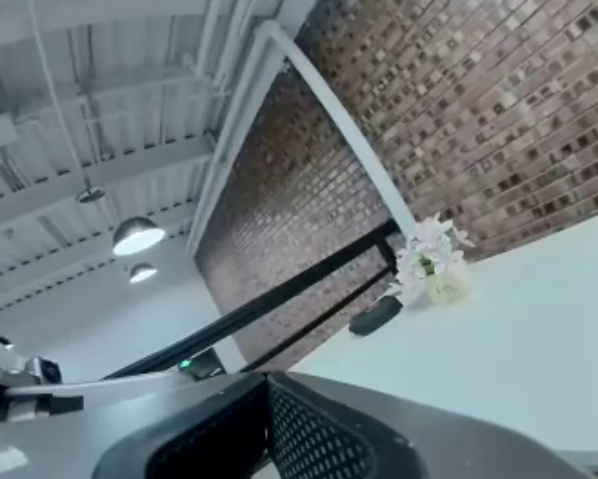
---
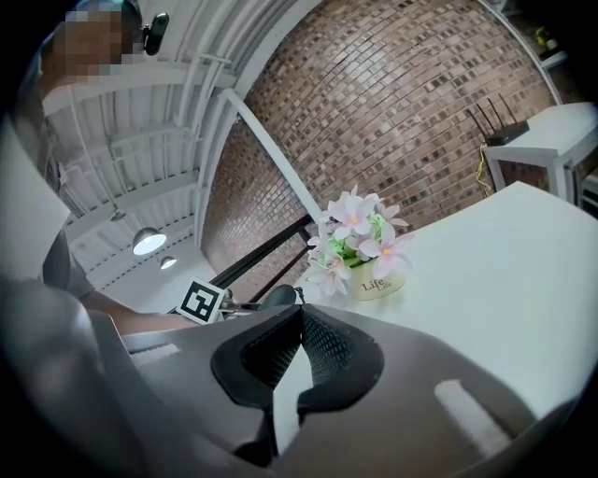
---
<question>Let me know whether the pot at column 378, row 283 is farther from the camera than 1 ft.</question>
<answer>no</answer>
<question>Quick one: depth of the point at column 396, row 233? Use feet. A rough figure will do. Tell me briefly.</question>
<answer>The camera is 3 ft from the point at column 396, row 233.</answer>
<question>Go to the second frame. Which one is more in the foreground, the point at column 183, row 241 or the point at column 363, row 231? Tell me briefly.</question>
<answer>The point at column 363, row 231 is nearer.</answer>
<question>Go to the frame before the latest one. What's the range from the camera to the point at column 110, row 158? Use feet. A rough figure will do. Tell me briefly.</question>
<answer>Roughly 8 ft from the viewpoint.</answer>
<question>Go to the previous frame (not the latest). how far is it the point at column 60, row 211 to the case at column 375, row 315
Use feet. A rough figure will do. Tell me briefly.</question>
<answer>Best guess: 12 ft.</answer>
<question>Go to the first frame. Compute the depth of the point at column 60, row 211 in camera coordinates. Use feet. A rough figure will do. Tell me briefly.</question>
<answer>9 ft from the camera.</answer>
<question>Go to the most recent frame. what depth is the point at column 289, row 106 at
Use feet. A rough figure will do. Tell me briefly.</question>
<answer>3 ft or so.</answer>
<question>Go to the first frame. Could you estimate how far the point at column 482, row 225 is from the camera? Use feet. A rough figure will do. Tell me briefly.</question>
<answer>Approximately 4 ft.</answer>
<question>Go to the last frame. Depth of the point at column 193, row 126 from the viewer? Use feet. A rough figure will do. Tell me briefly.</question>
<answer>The camera is 4 ft from the point at column 193, row 126.</answer>
